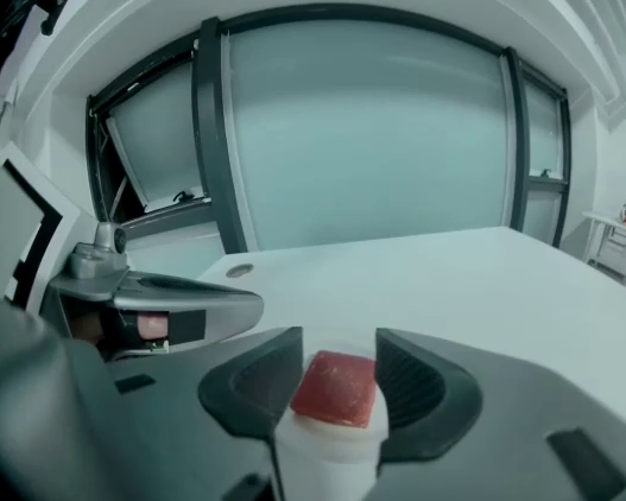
Prompt: Tell me if the point at (198, 238) is beyond 2000mm from the camera. (Y/N)
Response: N

Prompt: Tell me if the point at (442, 209) is beyond 1100mm from the camera. (Y/N)
Response: N

Prompt: Tell me if the point at (349, 108) is beyond 500mm from the camera. (Y/N)
Response: Y

Prompt: Tell me if the point at (329, 190) is beyond 400mm from the camera. (Y/N)
Response: Y

Prompt: Tell me if the point at (393, 295) is beyond 140mm from the camera. (Y/N)
Response: Y

Prompt: Tell me if the point at (360, 162) is beyond 500mm from the camera. (Y/N)
Response: Y

Prompt: How far back from the lens is the point at (358, 195)? [mm] Use a full sentence.
Response: The depth of the point at (358, 195) is 793mm.

